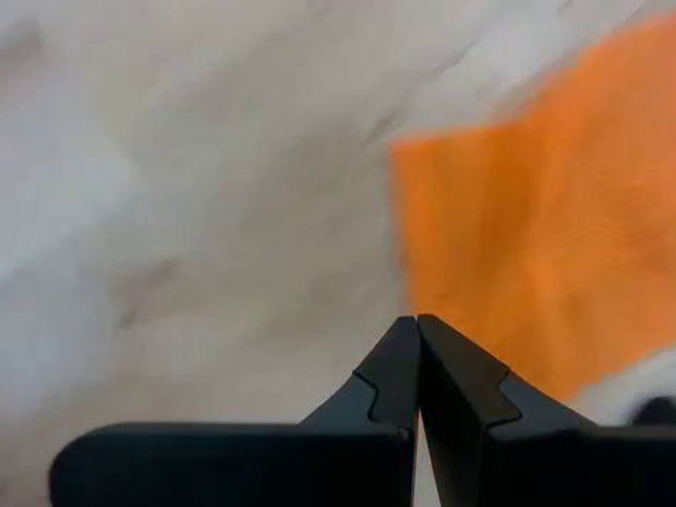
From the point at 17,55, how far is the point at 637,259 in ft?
0.62

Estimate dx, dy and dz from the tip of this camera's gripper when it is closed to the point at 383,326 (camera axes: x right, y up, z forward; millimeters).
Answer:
(-5, -2, 33)

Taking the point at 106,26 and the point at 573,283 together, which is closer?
the point at 106,26

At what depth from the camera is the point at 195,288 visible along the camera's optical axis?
134mm

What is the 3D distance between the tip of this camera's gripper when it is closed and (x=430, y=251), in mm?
38

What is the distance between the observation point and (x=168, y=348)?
0.14 meters

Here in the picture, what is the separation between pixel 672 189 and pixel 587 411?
0.08 meters

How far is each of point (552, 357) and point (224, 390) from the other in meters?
0.11

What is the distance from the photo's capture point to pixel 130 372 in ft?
0.45

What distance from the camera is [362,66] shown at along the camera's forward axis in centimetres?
12.7

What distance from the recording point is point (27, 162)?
0.409 ft

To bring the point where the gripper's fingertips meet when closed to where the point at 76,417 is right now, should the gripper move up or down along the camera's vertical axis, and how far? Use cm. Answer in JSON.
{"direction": "down", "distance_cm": 2.7}

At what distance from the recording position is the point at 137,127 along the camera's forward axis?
0.12m

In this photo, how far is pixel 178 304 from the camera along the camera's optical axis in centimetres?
13.4

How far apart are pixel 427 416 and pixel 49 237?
109 millimetres

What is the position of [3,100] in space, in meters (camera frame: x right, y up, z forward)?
(-0.084, 0.038, 0.122)

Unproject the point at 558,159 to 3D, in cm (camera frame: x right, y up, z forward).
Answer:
(6.9, 2.9, 13.7)

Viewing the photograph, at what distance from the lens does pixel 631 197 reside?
141 millimetres

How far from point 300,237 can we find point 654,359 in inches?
5.23

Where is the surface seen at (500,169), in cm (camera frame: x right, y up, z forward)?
(5.0, 2.6, 13.6)

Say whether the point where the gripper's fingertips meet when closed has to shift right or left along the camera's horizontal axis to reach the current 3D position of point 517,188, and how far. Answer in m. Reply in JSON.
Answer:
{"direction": "right", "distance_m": 0.036}

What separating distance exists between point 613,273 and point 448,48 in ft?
0.30

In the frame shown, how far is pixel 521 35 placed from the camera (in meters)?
0.13
